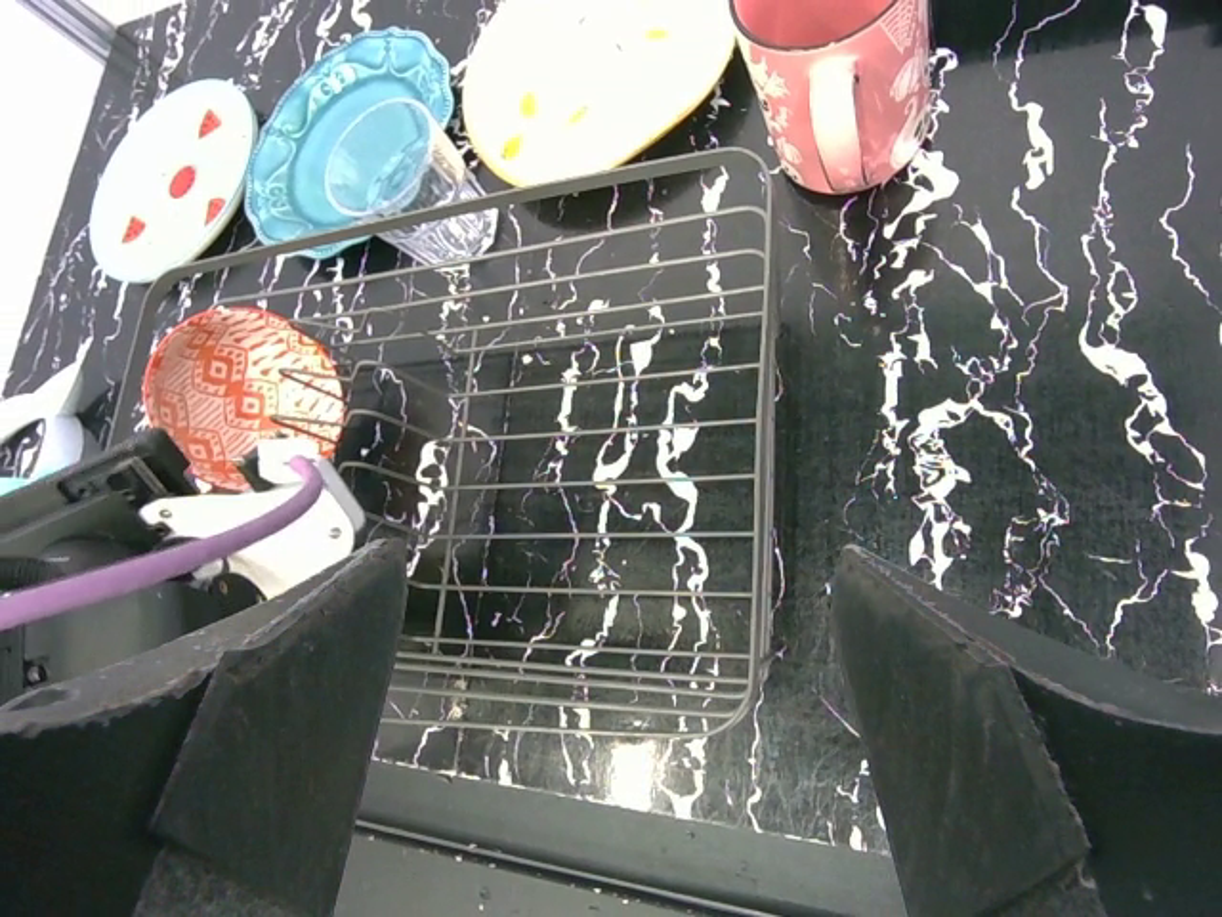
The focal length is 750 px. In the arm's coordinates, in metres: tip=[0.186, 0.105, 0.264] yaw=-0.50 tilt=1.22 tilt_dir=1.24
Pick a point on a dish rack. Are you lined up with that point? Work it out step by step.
Dish rack: pixel (558, 428)
Spot straight below the gripper: (828, 648)
Error right in the picture ≈ -0.150 m
Error up in the picture ≈ 0.138 m
Picture right, in the arm's axes = (cos(yaw), sin(yaw)) = (cos(-0.50), sin(-0.50)) = (0.878, -0.479)
Picture up, in the arm's axes = (-sin(yaw), cos(yaw)) = (0.479, 0.878)
Move = error right × picture right + error up × picture up = -0.150 × (0.878, -0.479) + 0.138 × (0.479, 0.878) = (-0.066, 0.193) m
New position = tip + move = (0.186, 0.105) + (-0.066, 0.193) = (0.120, 0.298) m
Distance to move = √((-0.066)² + 0.193²) = 0.204 m
Lined up (within 0.02 m)? 0.204 ≥ 0.02, so no
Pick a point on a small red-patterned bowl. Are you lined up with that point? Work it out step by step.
Small red-patterned bowl: pixel (235, 377)
Spot straight below the gripper: (828, 648)
Error right in the picture ≈ -0.355 m
Error up in the picture ≈ 0.182 m
Picture right, in the arm's axes = (cos(yaw), sin(yaw)) = (cos(-0.50), sin(-0.50)) = (0.878, -0.479)
Picture up, in the arm's axes = (-sin(yaw), cos(yaw)) = (0.479, 0.878)
Move = error right × picture right + error up × picture up = -0.355 × (0.878, -0.479) + 0.182 × (0.479, 0.878) = (-0.225, 0.330) m
New position = tip + move = (0.186, 0.105) + (-0.225, 0.330) = (-0.039, 0.435) m
Distance to move = √((-0.225)² + 0.330²) = 0.399 m
Lined up (within 0.02 m)? 0.399 ≥ 0.02, so no
